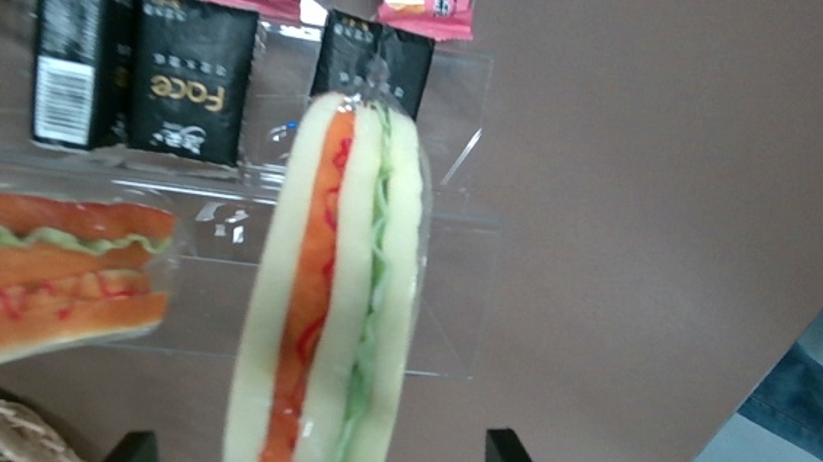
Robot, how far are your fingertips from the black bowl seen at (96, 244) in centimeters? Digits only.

not in frame

